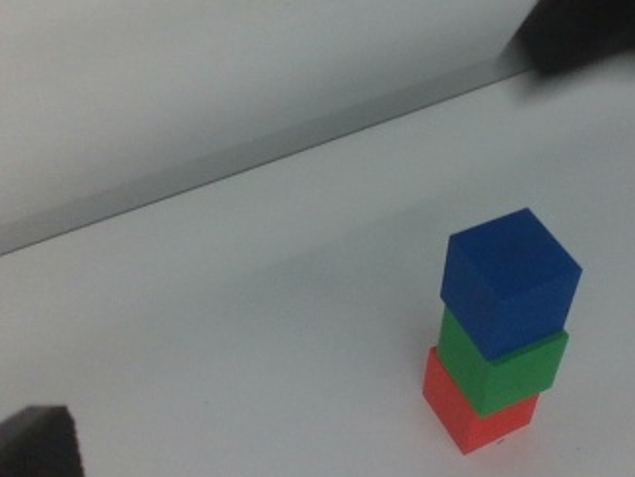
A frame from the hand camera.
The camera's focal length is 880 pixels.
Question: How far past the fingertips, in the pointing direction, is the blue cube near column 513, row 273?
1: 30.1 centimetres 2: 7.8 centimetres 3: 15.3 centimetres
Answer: 1

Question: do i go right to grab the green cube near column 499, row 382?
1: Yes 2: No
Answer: 1

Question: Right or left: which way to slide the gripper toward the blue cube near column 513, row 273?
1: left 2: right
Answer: 2

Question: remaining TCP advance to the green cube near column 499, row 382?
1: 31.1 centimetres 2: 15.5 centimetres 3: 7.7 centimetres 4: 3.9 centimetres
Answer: 1

